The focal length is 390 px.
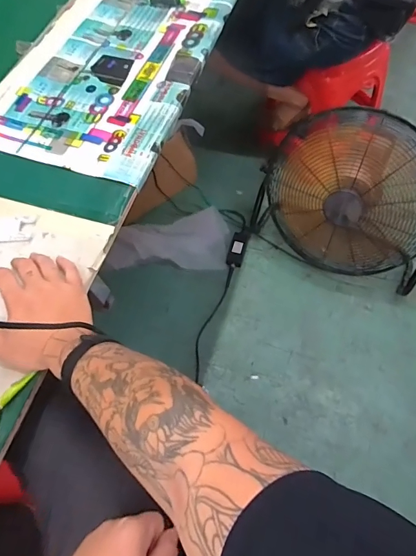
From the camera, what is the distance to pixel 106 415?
359mm

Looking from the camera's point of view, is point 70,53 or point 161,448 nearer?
point 161,448

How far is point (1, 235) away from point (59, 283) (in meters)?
0.15

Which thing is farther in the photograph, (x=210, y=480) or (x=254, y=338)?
(x=254, y=338)

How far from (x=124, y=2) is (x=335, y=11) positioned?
0.53m

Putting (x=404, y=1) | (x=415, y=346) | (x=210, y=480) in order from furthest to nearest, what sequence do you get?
(x=415, y=346)
(x=404, y=1)
(x=210, y=480)

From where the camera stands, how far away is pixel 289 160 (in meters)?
1.20

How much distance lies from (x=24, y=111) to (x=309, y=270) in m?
0.97

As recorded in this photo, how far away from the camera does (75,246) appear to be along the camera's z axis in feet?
1.88

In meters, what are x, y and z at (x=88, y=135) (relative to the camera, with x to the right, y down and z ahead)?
(-0.202, -0.243, 0.667)

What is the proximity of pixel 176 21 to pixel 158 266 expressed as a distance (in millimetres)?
799

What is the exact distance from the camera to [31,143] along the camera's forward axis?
669 millimetres

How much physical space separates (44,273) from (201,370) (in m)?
0.82

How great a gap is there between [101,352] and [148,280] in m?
0.99

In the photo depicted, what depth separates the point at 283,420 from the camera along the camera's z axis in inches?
46.95

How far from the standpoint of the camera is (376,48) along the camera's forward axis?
1.14 metres

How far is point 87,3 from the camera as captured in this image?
845 millimetres

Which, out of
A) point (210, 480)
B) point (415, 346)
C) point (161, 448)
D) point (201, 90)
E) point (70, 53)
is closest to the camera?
point (210, 480)

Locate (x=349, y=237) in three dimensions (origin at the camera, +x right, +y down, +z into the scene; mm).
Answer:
(408, -117, 1097)

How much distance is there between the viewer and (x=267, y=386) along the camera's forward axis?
123.6 cm

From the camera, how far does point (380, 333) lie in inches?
49.90

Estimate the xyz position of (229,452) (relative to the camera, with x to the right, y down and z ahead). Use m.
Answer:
(0.015, 0.117, 0.272)

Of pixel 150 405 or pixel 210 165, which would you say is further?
pixel 210 165
